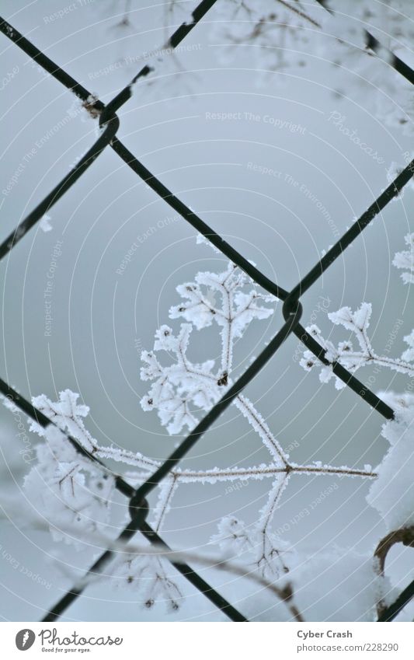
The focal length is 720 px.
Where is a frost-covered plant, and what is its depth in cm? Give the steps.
Position in the image: (178, 413)
Endpoints: (119, 584), (246, 277)
Size in pixels = √((246 - 119)² + (584 - 277)²) = 332 px
Physical size ≈ 7.2 cm
Distance from the camera = focal length · physical size / size in pixels = 720 · 7.2 / 332 = 15.6 cm
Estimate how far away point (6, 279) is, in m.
0.155
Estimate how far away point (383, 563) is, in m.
0.153
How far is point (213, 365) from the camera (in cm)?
16.0
